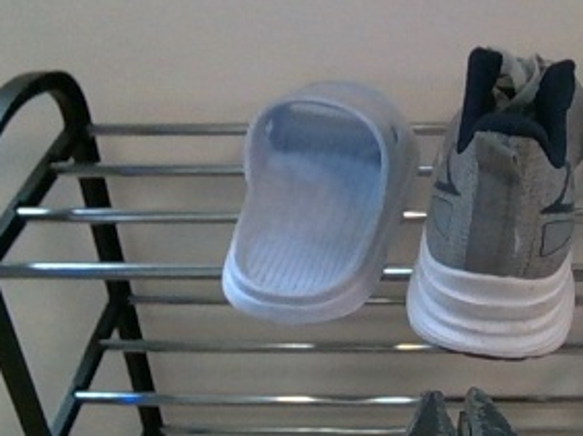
The estimated depth of the spot at pixel (466, 311) from the camera is 14.2 in.
When the spot at pixel (101, 23) and the spot at pixel (299, 112) are compared by distance to the camera, the closer is the spot at pixel (299, 112).
Seen from the camera, the spot at pixel (293, 186) lies at a depth of 19.6 in.
The spot at pixel (295, 231) is at a depth of 18.0 in.
From the lens, the spot at pixel (13, 93) is about 20.2 in away.
Judging by eye, the spot at pixel (353, 223) is 18.2 in from the camera.
A string stretched from the spot at pixel (353, 223) to the spot at pixel (466, 311) would measure 4.5 in.
